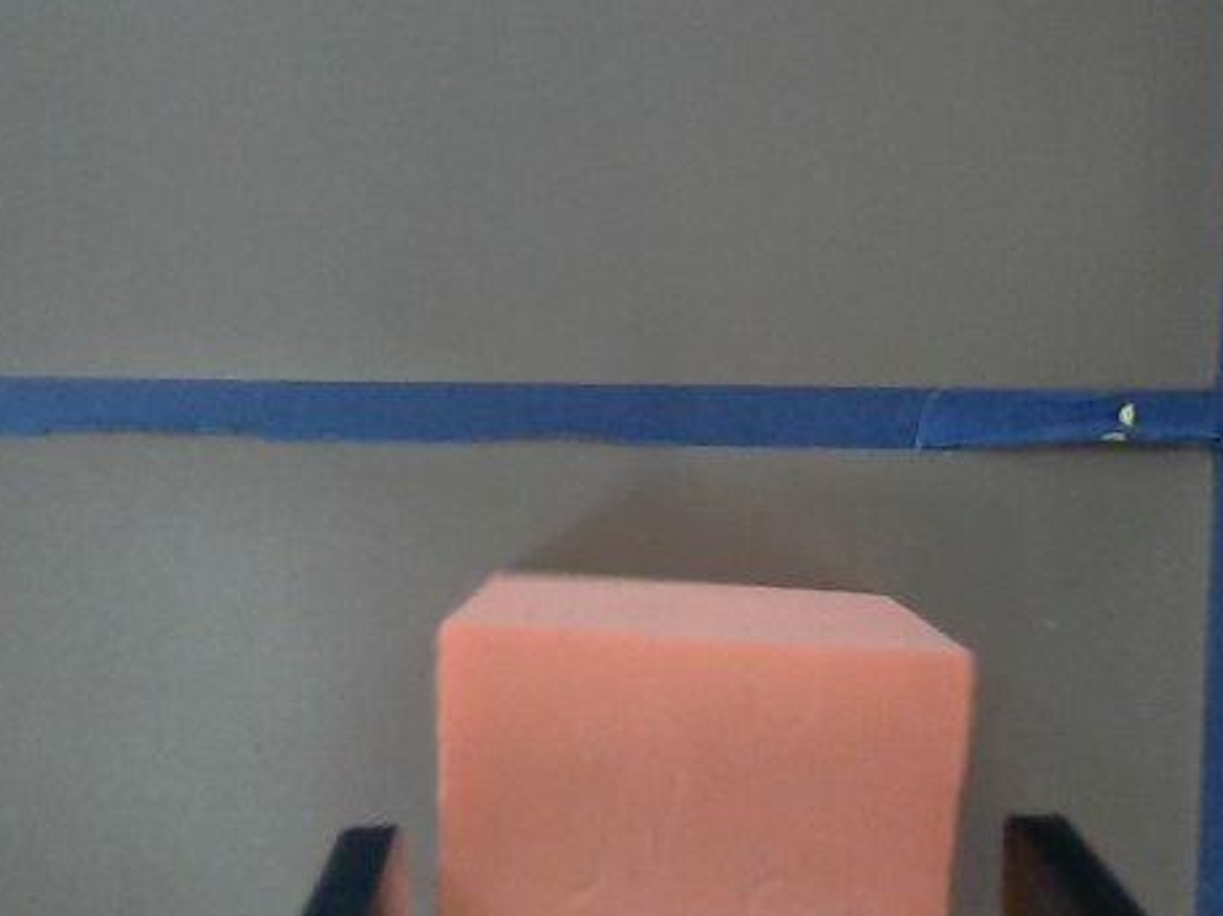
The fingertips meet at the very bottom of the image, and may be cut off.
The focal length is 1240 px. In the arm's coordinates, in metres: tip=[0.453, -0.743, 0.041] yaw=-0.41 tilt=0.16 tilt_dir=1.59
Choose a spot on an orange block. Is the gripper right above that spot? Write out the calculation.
Orange block: pixel (698, 775)
Spot straight below the gripper: (698, 872)
Gap right in the picture: about 0.001 m
Gap up in the picture: about 0.019 m
Picture right, in the arm's axes = (cos(yaw), sin(yaw)) = (cos(-0.41), sin(-0.41)) = (0.917, -0.399)
Picture up, in the arm's axes = (-sin(yaw), cos(yaw)) = (0.399, 0.917)
Move = gap right * picture right + gap up * picture up = 0.001 * (0.917, -0.399) + 0.019 * (0.399, 0.917) = (0.008, 0.017) m
New position = tip + move = (0.453, -0.743) + (0.008, 0.017) = (0.461, -0.726) m
Distance to move = sqrt(0.008^2 + 0.017^2) = 0.019 m
Lined up (within 0.02 m)? 0.019 < 0.02, so yes
